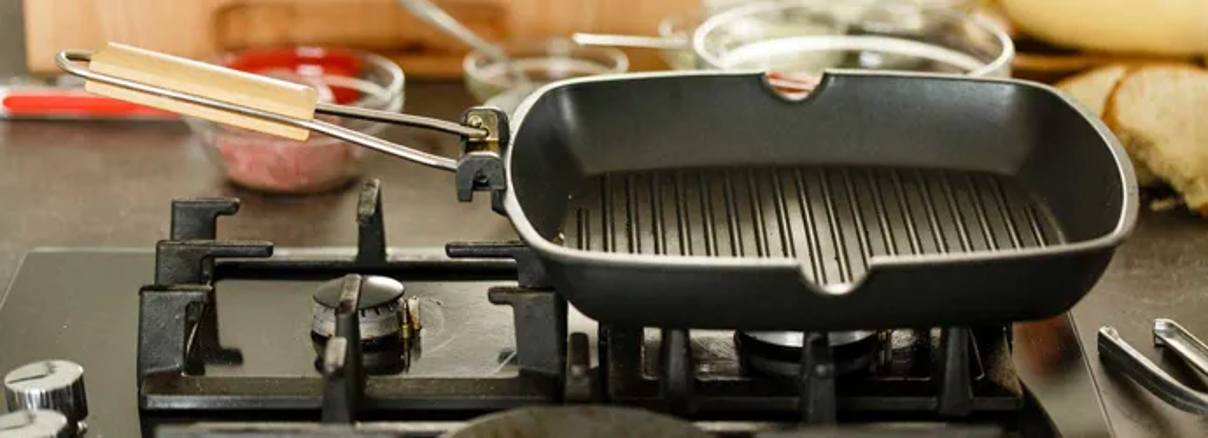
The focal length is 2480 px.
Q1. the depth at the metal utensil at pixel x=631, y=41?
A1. ~1.55 meters

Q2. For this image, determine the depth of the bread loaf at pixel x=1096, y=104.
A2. ~1.44 meters

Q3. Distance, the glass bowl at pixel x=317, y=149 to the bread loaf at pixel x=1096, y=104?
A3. ~0.45 meters

